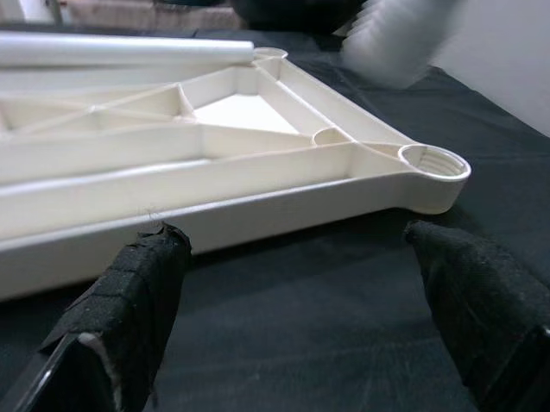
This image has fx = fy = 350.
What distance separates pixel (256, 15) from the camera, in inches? 31.9 inches
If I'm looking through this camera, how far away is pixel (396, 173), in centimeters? 20.7 centimeters
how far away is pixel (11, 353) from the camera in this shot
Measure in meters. 0.137 meters
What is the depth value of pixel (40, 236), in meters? 0.143 meters
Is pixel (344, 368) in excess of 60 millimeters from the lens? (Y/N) Y
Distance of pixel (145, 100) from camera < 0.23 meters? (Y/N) N
